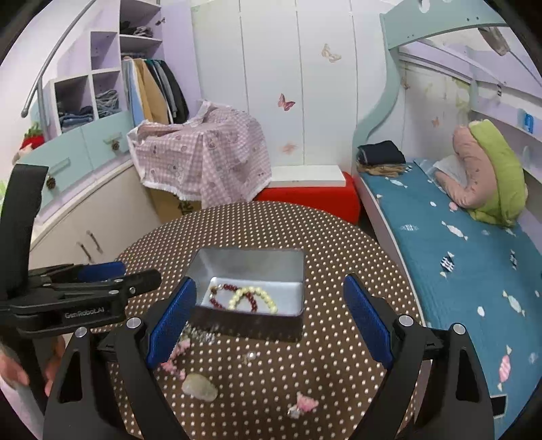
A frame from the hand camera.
Q1. is point (374,195) closer than 200 cm to the camera
Return a boolean.
A1. True

Q2. In this picture, how far from the camera is point (310,132) in centimeters? Digits only.
A2. 143.9

Q3. Camera-wise, point (273,376) or point (366,138), which is closer?
A3. point (273,376)

Q4. How much distance separates the camera from point (163,161) in centimeters? Digits only.
A4. 90.0

